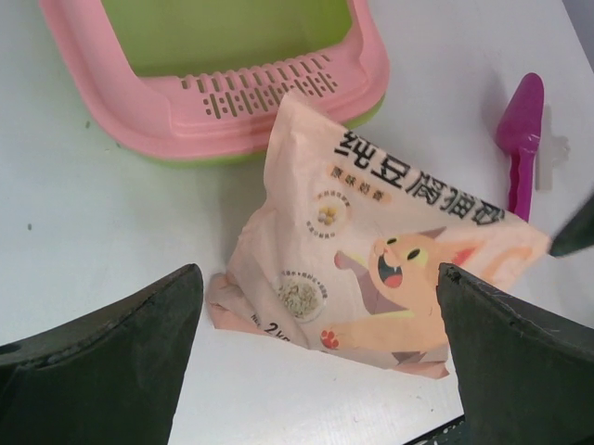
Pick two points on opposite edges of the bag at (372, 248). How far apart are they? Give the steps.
Actual span ≈ 16.4 cm
Endpoints: (316, 349), (417, 169)
Span in pixels = √((417 - 316)² + (349 - 169)²) = 206 px
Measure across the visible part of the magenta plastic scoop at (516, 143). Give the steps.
Actual span ≈ 5.2 cm
Endpoints: (496, 141), (537, 147)
Span in pixels = √((537 - 496)² + (147 - 141)²) = 41 px
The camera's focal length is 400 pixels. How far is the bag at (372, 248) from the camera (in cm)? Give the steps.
Distance from the camera = focal length · actual span / span in pixels = 400 · 16.4 / 206 = 31.8 cm
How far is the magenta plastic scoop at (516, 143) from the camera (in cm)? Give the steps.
Distance from the camera = focal length · actual span / span in pixels = 400 · 5.2 / 41 = 50.7 cm
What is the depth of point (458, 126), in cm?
54.1
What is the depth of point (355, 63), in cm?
36.7
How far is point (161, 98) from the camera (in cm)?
29.1
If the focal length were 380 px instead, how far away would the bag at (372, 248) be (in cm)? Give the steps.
Distance from the camera = focal length · actual span / span in pixels = 380 · 16.4 / 206 = 30.3 cm
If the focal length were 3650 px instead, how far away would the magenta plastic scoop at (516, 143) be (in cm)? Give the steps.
Distance from the camera = focal length · actual span / span in pixels = 3650 · 5.2 / 41 = 462.9 cm
